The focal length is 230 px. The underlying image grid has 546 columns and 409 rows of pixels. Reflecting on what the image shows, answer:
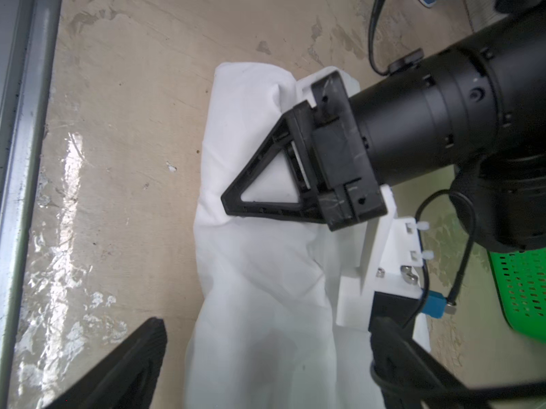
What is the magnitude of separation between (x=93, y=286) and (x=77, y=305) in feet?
0.04

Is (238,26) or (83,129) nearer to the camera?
(83,129)

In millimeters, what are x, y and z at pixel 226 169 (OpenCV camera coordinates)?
(-37, -26, 183)

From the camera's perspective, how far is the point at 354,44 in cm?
32.9

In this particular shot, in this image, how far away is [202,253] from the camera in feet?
0.58

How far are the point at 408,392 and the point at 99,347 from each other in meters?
0.18

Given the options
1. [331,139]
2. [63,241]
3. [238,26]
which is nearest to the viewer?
[331,139]

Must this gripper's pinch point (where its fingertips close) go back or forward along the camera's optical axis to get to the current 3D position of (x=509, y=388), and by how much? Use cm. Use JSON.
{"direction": "back", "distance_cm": 3.7}

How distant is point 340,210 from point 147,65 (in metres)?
0.20

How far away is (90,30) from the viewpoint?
0.18 metres

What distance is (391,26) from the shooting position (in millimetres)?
384

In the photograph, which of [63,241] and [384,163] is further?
[63,241]

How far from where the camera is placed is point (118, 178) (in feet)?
0.57

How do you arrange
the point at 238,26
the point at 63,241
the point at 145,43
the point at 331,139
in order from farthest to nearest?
the point at 238,26 → the point at 145,43 → the point at 63,241 → the point at 331,139

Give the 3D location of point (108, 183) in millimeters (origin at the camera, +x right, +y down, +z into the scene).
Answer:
(-123, -14, 169)

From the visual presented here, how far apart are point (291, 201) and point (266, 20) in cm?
23.1

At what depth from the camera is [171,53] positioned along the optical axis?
8.29 inches

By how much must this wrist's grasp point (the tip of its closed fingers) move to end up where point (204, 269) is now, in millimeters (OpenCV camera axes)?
(-52, -4, 79)

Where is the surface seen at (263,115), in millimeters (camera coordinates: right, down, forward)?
(-8, -66, 182)

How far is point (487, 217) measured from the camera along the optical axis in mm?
160

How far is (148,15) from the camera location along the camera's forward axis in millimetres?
208

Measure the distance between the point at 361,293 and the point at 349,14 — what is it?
0.37 m

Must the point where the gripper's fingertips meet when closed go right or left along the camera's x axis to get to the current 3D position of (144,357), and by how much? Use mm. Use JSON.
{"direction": "left", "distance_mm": 45}

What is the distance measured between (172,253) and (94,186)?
72 millimetres

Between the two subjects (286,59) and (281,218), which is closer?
(281,218)

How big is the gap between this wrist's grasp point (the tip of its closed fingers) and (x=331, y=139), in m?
0.09

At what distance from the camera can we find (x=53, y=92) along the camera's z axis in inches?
6.53
